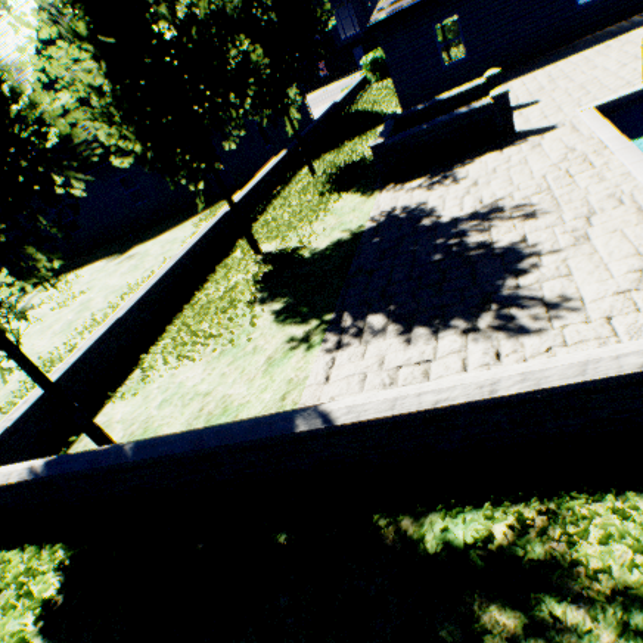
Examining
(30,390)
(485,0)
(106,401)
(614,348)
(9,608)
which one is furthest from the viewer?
(485,0)

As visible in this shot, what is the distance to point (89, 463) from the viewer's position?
18.3 feet

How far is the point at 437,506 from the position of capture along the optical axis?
3.93m

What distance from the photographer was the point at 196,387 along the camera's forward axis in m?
7.91

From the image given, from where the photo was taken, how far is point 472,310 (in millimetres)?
6284

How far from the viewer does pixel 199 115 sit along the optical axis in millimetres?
11469

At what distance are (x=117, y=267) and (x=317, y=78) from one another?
53569 mm

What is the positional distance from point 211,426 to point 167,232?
1867cm

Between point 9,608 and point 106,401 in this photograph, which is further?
point 106,401

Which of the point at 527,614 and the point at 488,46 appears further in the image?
the point at 488,46

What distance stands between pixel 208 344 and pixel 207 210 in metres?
14.7

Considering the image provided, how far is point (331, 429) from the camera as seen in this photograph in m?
4.29

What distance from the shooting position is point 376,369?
6089mm

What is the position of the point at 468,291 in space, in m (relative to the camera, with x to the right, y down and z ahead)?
(2.12, -0.40, 6.75)

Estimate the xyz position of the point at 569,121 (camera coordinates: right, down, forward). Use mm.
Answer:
(5751, -4533, 11132)

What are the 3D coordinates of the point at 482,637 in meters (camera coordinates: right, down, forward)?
(1.09, 2.13, 2.90)

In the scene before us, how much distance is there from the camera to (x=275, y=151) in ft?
83.3

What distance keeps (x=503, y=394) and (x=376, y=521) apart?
1.61 metres

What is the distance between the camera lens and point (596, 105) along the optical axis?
11.1 meters

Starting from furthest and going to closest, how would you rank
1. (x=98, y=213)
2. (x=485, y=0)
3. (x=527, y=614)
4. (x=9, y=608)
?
(x=98, y=213) > (x=485, y=0) > (x=9, y=608) > (x=527, y=614)

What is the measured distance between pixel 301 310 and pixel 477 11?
656 inches

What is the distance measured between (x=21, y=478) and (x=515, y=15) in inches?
851

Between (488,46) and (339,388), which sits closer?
(339,388)
